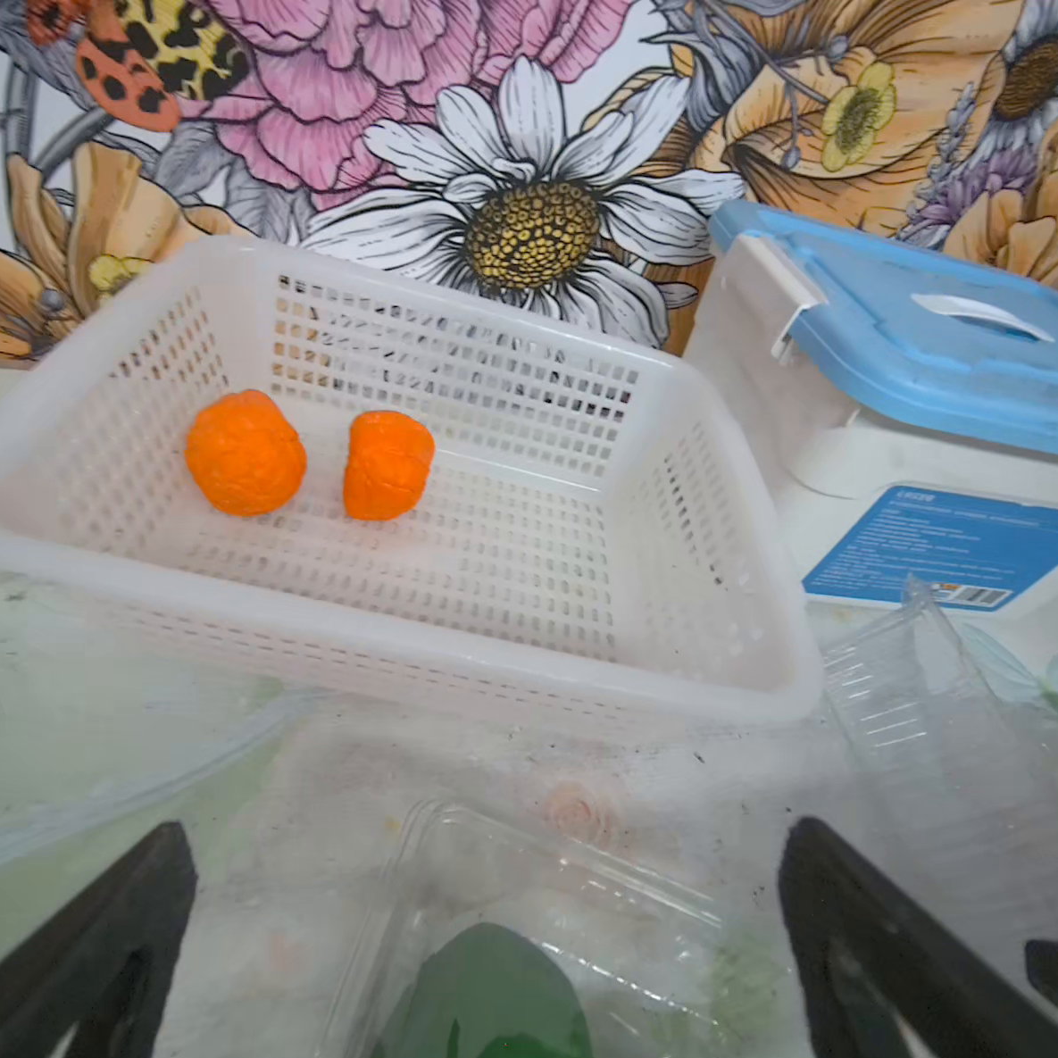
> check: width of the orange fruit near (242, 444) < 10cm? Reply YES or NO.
YES
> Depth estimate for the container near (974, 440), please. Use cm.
That's 32.4cm.
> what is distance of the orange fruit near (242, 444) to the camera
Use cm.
Estimated at 32.5cm.
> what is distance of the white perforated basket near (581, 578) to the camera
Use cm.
39.4cm.
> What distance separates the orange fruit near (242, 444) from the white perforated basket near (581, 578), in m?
Just about 0.218m.
